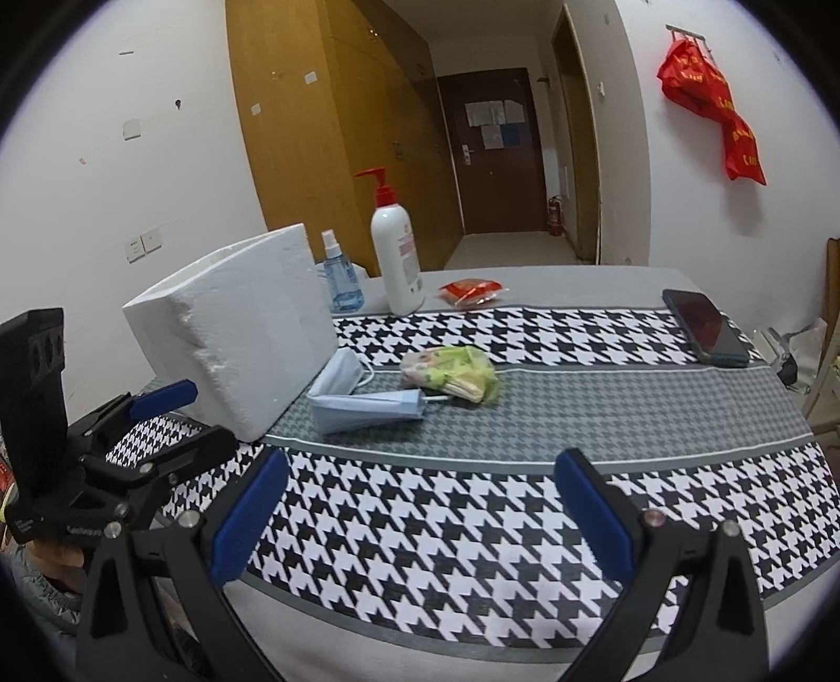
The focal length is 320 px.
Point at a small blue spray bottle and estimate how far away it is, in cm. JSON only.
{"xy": [342, 280], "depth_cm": 46.4}
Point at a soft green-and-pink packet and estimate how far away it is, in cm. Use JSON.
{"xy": [451, 372], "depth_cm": 26.7}
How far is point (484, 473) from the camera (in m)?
0.209
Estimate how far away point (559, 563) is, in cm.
14.2
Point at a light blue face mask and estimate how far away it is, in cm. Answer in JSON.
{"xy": [367, 401], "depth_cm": 23.4}
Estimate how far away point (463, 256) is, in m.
3.061
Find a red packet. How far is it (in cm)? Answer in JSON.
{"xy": [469, 291], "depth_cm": 40.3}
